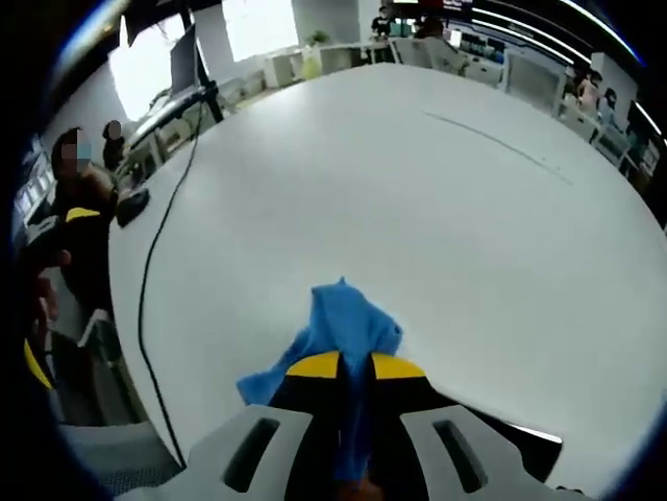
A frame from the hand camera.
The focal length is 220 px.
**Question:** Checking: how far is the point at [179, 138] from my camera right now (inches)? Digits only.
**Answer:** 99.9

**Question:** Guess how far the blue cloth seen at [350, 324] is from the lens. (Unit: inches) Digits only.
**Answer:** 4.4

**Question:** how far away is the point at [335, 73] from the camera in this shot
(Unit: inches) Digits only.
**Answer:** 23.3

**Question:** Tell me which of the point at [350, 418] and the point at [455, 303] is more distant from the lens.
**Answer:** point at [455, 303]

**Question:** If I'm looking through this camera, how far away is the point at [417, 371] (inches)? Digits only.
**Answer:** 3.3

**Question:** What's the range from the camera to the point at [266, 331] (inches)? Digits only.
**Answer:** 5.7

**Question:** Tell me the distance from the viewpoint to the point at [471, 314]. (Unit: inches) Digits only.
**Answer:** 5.4

